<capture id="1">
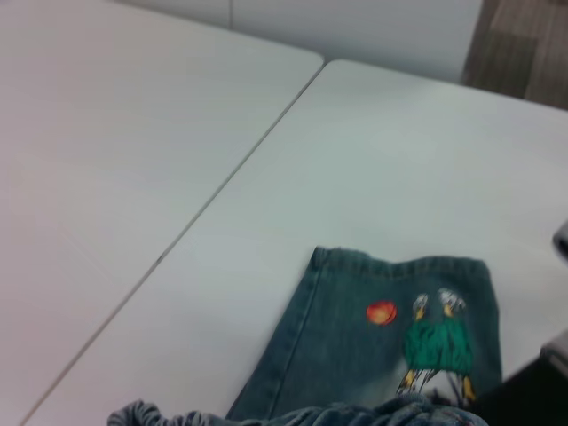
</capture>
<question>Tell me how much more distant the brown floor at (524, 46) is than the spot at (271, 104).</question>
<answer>1531 mm</answer>
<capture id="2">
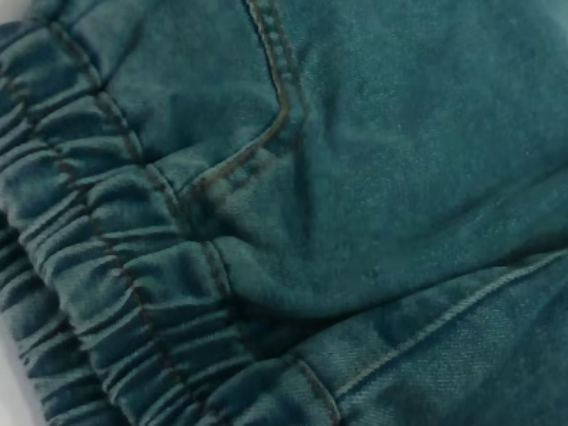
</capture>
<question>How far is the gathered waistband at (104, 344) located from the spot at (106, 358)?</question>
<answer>3 mm</answer>
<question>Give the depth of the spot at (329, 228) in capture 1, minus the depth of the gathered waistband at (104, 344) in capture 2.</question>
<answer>365 mm</answer>
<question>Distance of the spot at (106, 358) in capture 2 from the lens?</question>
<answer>207 mm</answer>
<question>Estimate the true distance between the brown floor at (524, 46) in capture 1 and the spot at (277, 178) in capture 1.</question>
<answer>2047 mm</answer>
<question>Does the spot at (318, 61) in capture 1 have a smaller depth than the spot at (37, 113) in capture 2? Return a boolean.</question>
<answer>false</answer>
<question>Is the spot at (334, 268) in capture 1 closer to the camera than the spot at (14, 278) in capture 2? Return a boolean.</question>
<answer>false</answer>
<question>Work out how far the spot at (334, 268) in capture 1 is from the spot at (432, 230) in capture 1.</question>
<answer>121 mm</answer>
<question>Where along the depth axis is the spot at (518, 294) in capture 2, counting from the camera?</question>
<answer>261 mm</answer>
